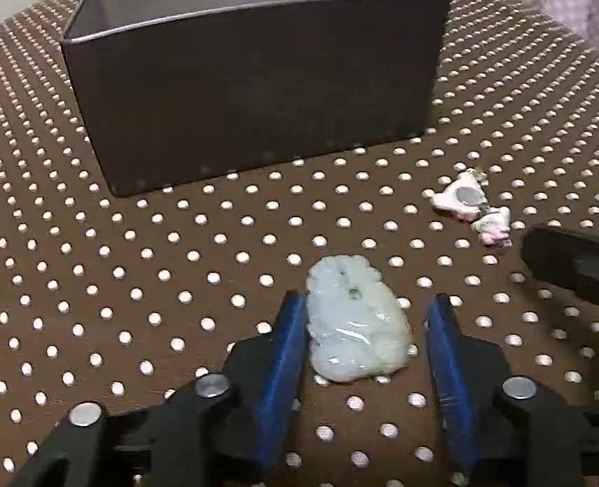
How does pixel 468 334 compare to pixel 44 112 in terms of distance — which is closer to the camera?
pixel 468 334

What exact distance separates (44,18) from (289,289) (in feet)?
1.152

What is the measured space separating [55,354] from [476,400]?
12.0 cm

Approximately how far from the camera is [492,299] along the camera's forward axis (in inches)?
5.16

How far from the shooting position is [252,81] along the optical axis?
14.0 centimetres

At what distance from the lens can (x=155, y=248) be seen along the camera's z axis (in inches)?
5.70

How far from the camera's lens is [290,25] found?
0.127m

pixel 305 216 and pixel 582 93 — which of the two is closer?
pixel 305 216

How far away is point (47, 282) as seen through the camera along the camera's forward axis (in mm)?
135

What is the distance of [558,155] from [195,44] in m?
0.169

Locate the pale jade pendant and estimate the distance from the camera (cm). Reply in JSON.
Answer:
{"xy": [358, 331], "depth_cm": 11.9}

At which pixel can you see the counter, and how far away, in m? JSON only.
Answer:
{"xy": [15, 257], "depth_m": 0.141}

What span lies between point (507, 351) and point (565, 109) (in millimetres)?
164

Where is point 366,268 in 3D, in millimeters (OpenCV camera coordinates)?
(21, 8, 134)

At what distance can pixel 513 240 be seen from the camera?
14.7 centimetres

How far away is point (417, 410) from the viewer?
0.361ft

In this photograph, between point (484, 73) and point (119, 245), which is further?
point (484, 73)

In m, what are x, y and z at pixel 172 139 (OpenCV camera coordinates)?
(-0.047, -0.036, 0.149)

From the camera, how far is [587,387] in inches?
4.23
